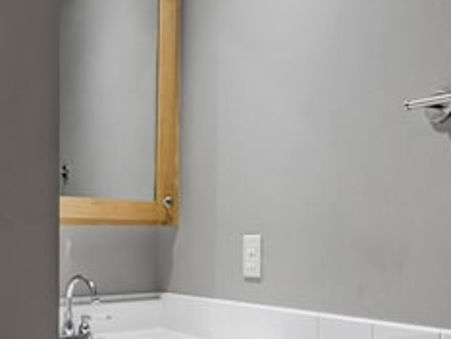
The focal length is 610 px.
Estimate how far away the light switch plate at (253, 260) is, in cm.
185.2
